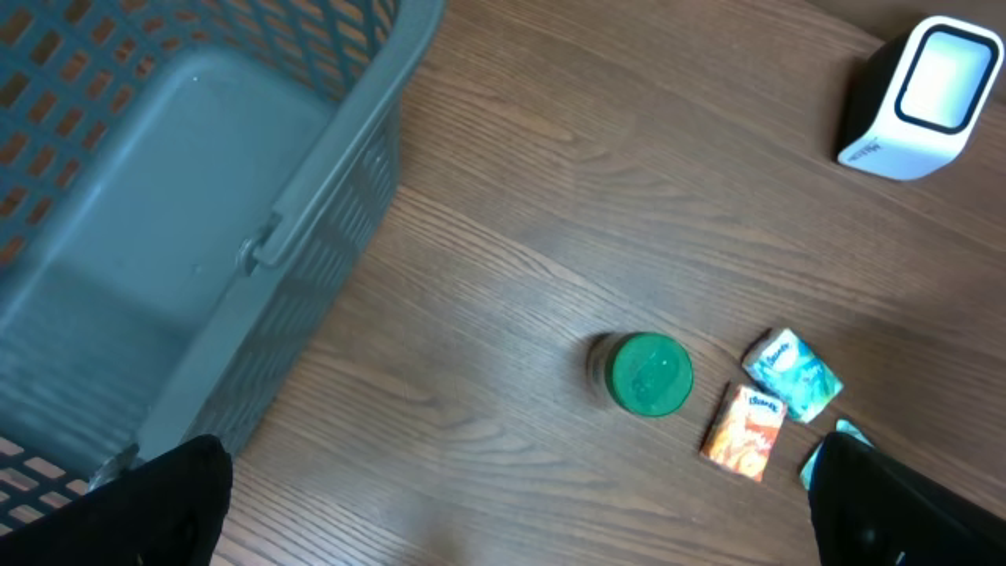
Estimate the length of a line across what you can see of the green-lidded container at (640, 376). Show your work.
True span ≈ 6.3 cm
Edges: (640, 334), (640, 415)
Apparent span = 415 - 334 = 81 px
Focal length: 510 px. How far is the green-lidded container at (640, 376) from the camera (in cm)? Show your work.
Depth = focal length * true span / apparent span = 510 * 6.3 / 81 = 39.7 cm
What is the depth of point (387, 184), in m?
0.406
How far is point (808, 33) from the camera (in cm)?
53.4
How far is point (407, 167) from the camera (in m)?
0.484
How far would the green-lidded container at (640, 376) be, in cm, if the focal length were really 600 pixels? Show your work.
Depth = focal length * true span / apparent span = 600 * 6.3 / 81 = 46.7 cm
